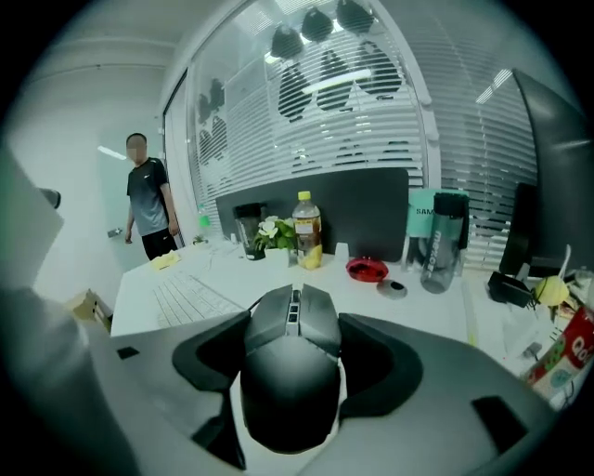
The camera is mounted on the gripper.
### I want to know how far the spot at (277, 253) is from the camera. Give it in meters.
0.382 meters

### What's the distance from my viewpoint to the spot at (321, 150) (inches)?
15.2 inches

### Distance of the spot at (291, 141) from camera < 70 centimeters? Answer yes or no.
Yes

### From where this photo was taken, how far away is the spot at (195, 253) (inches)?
24.2 inches

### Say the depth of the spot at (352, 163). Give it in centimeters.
34.9 centimeters

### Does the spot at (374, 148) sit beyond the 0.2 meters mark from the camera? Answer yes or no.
Yes

